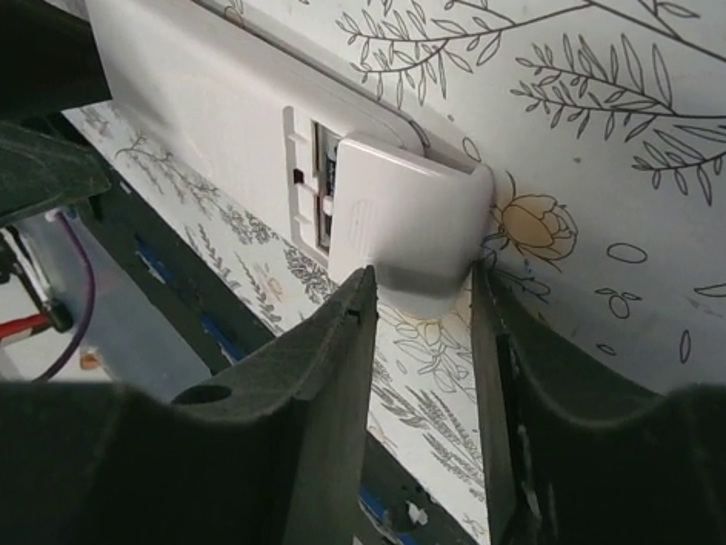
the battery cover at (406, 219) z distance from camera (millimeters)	139
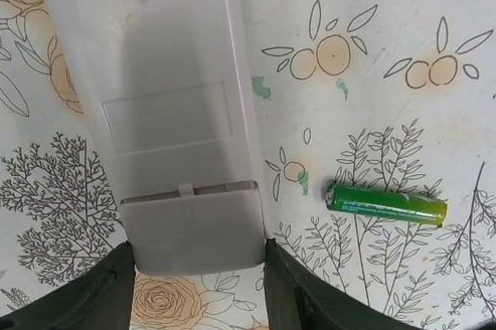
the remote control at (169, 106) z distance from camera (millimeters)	122
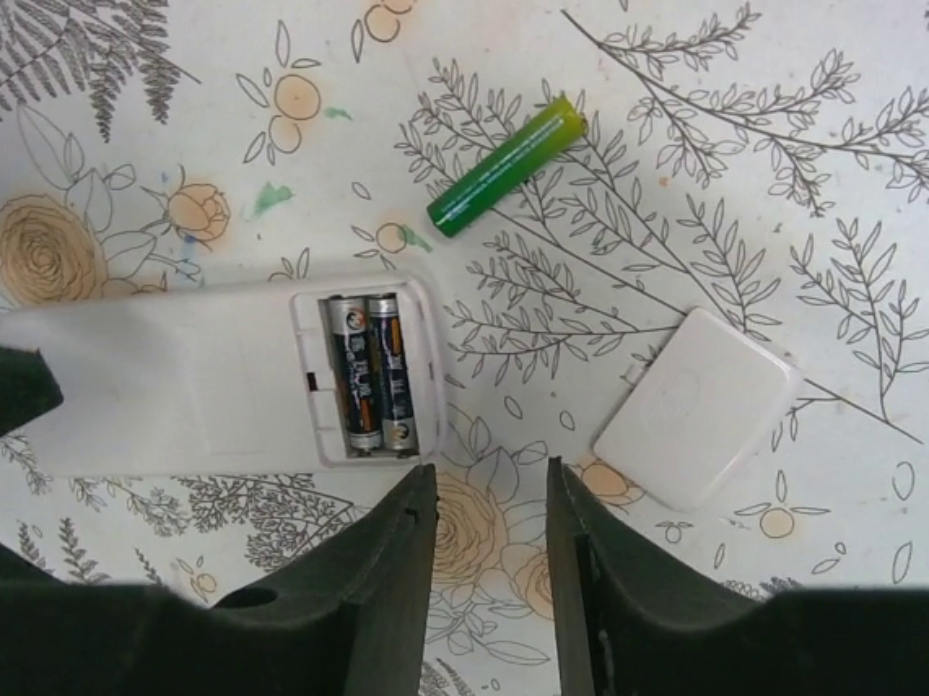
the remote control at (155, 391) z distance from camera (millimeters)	180
